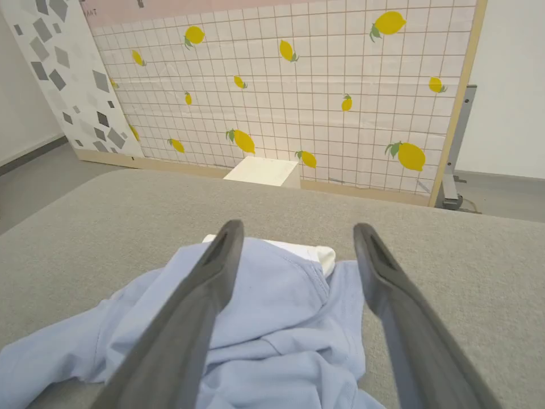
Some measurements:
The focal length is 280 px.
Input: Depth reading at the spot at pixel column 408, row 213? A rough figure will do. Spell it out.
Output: Fifteen inches
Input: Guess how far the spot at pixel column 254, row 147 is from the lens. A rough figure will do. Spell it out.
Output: Forty-two inches
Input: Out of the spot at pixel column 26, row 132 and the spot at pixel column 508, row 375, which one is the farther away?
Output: The spot at pixel column 26, row 132
